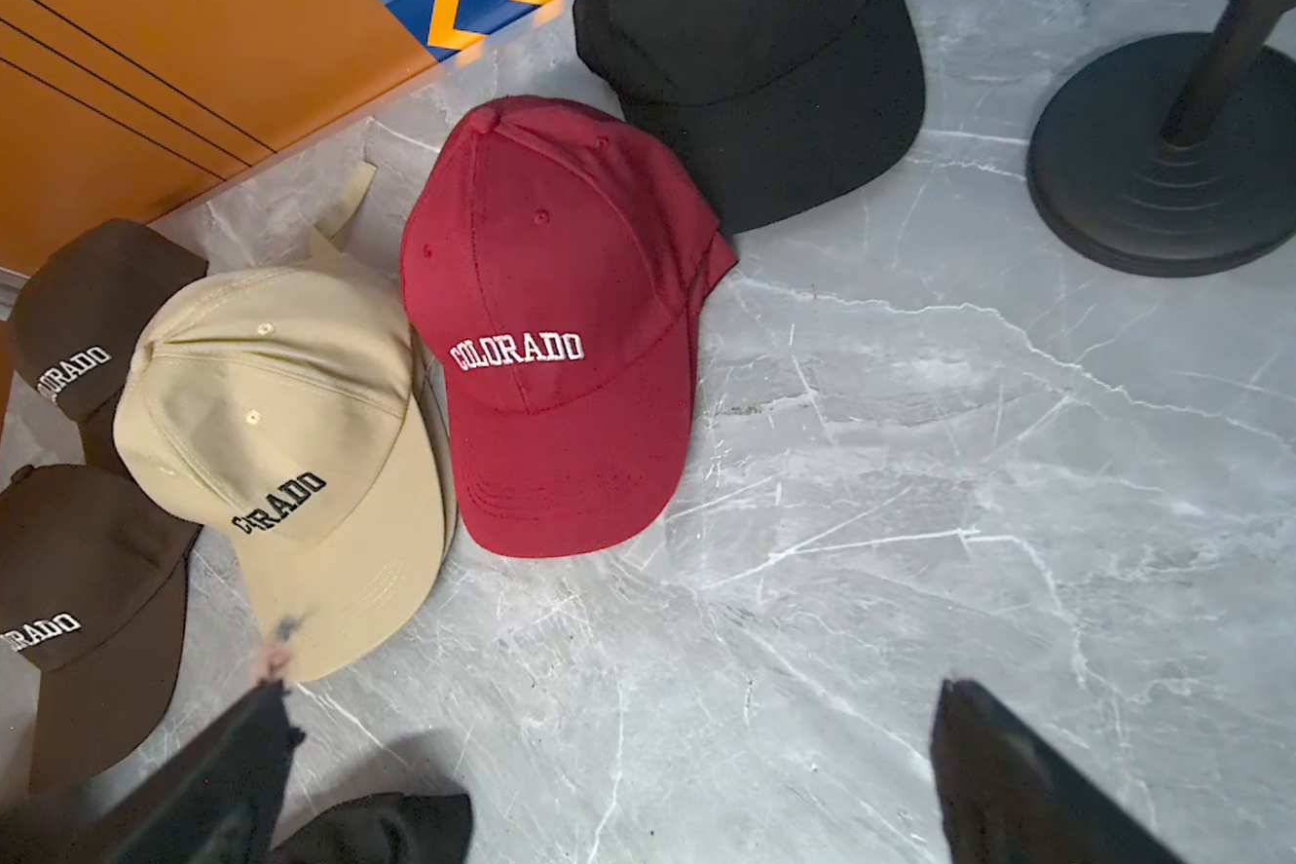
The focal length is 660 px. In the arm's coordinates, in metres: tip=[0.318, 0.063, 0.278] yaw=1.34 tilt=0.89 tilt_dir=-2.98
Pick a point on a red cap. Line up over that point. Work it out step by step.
Red cap: at (570, 256)
Spot straight below the gripper: (841, 632)
Offset right in the picture ≈ -0.103 m
Offset up in the picture ≈ 0.168 m
Picture right, in the arm's axes = (cos(yaw), sin(yaw)) = (cos(1.34), sin(1.34)) = (0.229, 0.973)
Picture up, in the arm's axes = (-sin(yaw), cos(yaw)) = (-0.973, 0.229)
Move = offset right * picture right + offset up * picture up = -0.103 * (0.229, 0.973) + 0.168 * (-0.973, 0.229) = (-0.187, -0.062) m
New position = tip + move = (0.318, 0.063) + (-0.187, -0.062) = (0.131, 0.001) m
Distance to move = sqrt((-0.187)^2 + (-0.062)^2) = 0.197 m
Lined up before the move (within 0.02 m)? 0.197 >= 0.02, so no
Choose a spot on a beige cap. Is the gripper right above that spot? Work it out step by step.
Beige cap: at (272, 431)
Spot straight below the gripper: (841, 632)
Offset right in the picture ≈ -0.312 m
Offset up in the picture ≈ 0.102 m
Picture right, in the arm's axes = (cos(yaw), sin(yaw)) = (cos(1.34), sin(1.34)) = (0.229, 0.973)
Picture up, in the arm's axes = (-sin(yaw), cos(yaw)) = (-0.973, 0.229)
Move = offset right * picture right + offset up * picture up = -0.312 * (0.229, 0.973) + 0.102 * (-0.973, 0.229) = (-0.171, -0.280) m
New position = tip + move = (0.318, 0.063) + (-0.171, -0.280) = (0.147, -0.217) m
Distance to move = sqrt((-0.171)^2 + (-0.280)^2) = 0.328 m
Lined up (within 0.02 m)? 0.328 >= 0.02, so no
